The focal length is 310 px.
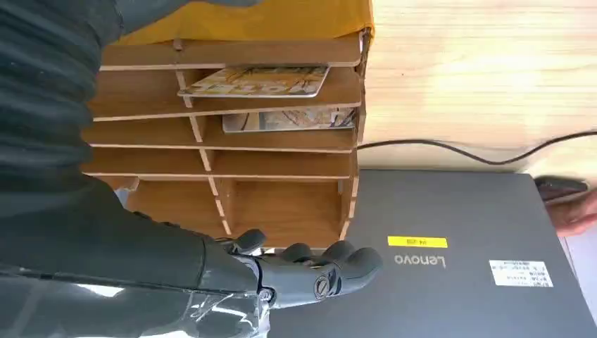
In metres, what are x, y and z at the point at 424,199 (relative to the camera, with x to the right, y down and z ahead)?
(0.169, 0.038, 0.409)

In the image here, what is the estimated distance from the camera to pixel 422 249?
0.372m

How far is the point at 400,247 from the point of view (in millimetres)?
375

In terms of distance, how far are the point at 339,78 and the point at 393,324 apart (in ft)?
0.922

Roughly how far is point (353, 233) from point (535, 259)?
0.217 meters

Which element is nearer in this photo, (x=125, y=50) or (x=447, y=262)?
(x=125, y=50)

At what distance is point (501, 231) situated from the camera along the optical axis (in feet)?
1.248

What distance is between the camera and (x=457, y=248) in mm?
371

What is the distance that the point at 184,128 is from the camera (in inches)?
7.72

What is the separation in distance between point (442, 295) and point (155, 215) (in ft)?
1.043

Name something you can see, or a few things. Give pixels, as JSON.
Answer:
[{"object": "yellowish card", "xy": [257, 81]}]

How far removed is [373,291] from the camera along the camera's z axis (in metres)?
0.350

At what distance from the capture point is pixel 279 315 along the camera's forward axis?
34.1 centimetres

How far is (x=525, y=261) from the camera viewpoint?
1.179 feet

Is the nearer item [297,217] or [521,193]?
[297,217]

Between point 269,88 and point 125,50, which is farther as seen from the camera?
point 125,50

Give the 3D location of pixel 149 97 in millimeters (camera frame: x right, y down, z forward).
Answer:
(-89, -44, 180)

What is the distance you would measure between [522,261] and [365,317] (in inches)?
7.94
